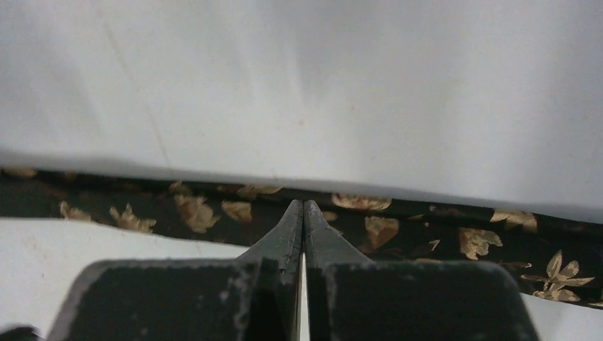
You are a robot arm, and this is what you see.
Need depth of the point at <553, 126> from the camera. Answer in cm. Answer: Around 17.3 centimeters
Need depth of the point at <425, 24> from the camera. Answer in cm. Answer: Around 15.7 centimeters
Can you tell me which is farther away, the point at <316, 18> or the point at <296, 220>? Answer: The point at <316, 18>
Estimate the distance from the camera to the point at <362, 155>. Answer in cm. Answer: Around 18.8 centimeters
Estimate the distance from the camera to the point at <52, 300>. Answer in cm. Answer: Around 25.5 centimeters
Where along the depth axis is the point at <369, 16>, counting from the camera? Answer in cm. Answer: Around 15.8 centimeters
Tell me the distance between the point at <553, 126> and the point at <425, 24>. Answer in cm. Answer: Around 9.6 centimeters
